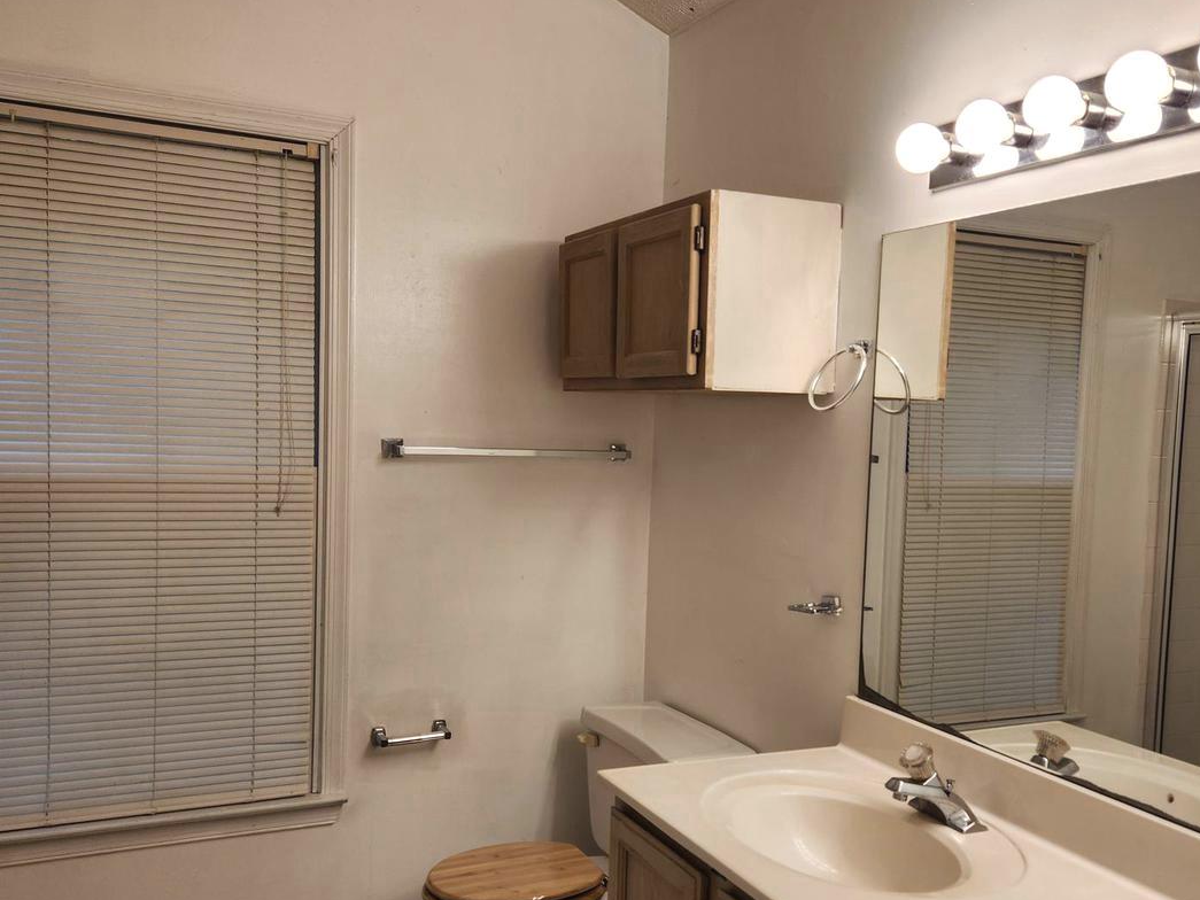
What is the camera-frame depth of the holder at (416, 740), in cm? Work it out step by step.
Edge pixels: (368, 741), (451, 731)
Physical span parallel to the image plane ≈ 20.6 cm
Span in pixels = sqrt((451 - 368)^2 + (741 - 731)^2) = 84 px
Focal length ≈ 1170 px
Depth = focal length * physical span / span in pixels = 1170 * 20.6 / 84 = 286.9 cm
